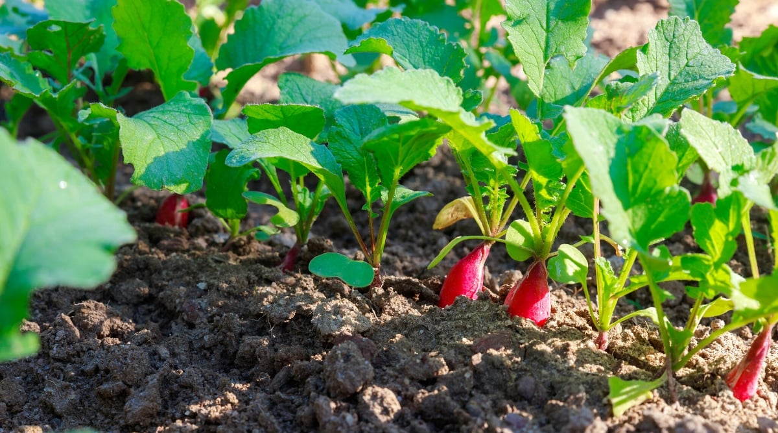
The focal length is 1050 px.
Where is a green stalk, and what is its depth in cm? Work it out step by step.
Position in the image: (598, 270)
Opposite edges: (596, 197), (598, 330)
Apparent size = √((598 - 596)² + (330 - 197)²) = 133 px
Physical size ≈ 6.2 cm
Depth = focal length × physical size / apparent size = 1050 × 6.2 / 133 = 48.9 cm
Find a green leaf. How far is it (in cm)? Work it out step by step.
Position in the image: (431, 102)
Opposite edges: (358, 74), (515, 152)
Apparent size = √((515 - 358)² + (152 - 74)²) = 175 px
Physical size ≈ 7.3 cm
Depth = focal length × physical size / apparent size = 1050 × 7.3 / 175 = 43.8 cm
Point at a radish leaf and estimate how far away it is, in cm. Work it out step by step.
Position in the image: (630, 176)
Opposite edges: (588, 109), (668, 235)
Apparent size = √((668 - 588)² + (235 - 109)²) = 149 px
Physical size ≈ 6.2 cm
Depth = focal length × physical size / apparent size = 1050 × 6.2 / 149 = 43.7 cm
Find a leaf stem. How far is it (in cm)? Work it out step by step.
Position in the image: (750, 242)
Opposite edges: (747, 206), (755, 277)
Apparent size = √((755 - 747)² + (277 - 206)²) = 71 px
Physical size ≈ 3.2 cm
Depth = focal length × physical size / apparent size = 1050 × 3.2 / 71 = 47.3 cm
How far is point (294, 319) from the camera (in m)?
0.53
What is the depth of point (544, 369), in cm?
47.9
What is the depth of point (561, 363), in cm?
48.2
